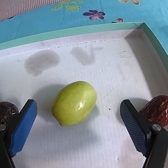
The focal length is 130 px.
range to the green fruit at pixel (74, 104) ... 0.113m
